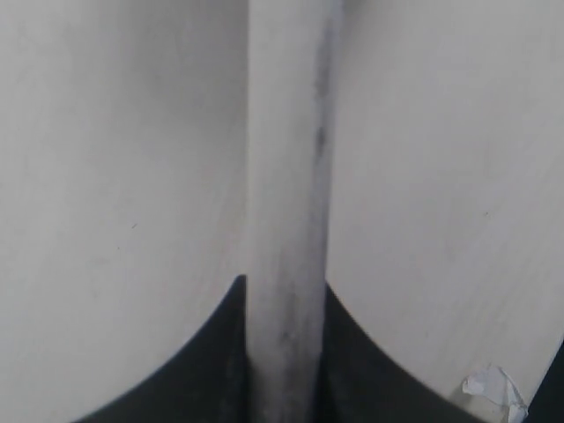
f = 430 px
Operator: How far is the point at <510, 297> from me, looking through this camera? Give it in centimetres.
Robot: 23.9
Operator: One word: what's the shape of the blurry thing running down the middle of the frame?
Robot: Elongated
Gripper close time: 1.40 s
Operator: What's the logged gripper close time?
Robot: The gripper close time is 1.40 s.
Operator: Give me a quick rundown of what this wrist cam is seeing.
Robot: The camera is looking at a pale, lightly marked flat surface. A blurry, light grey, bar-like object runs down the middle, with dark, out-of-focus shapes on both sides of its lower end. There's a small wrinkled scrap near the bottom right, next to a dark area past the edge of the surface.
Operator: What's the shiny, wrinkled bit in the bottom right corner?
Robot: Crumpled piece of clear or silvery film
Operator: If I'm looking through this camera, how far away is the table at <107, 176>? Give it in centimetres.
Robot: 25.2
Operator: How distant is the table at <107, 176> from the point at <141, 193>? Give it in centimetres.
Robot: 2.2
